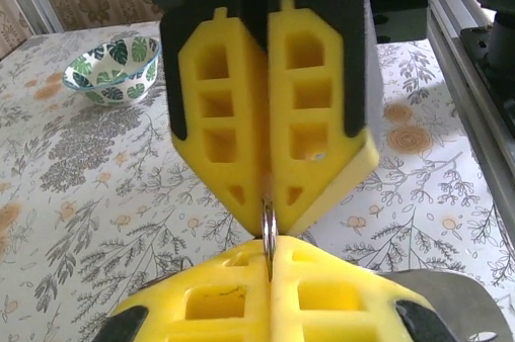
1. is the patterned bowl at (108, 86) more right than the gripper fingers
no
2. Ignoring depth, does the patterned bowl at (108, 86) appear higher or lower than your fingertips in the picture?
higher
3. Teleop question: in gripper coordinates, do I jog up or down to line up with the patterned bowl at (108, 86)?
down
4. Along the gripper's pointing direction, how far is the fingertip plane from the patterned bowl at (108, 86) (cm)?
35.1 centimeters
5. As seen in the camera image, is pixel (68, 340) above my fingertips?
no
